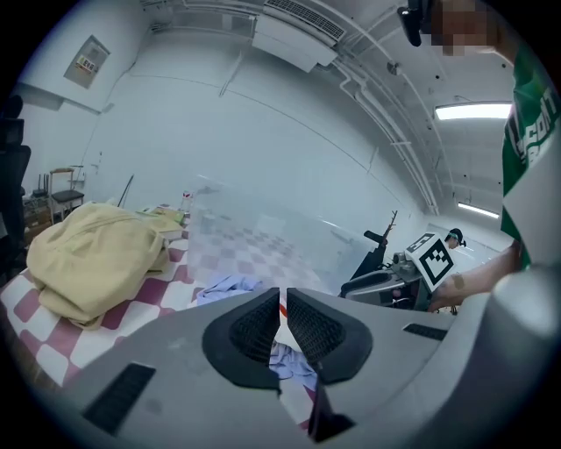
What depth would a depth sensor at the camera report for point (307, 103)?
The camera is 1.49 meters from point (307, 103).
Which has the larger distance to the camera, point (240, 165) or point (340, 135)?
It's point (340, 135).
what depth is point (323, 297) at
I'd say 0.09 meters.
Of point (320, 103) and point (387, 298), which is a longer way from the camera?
Point (320, 103) sits farther back.
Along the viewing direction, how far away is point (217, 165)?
Its depth is about 1.42 meters.
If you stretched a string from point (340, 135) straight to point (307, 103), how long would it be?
roughly 0.70 meters
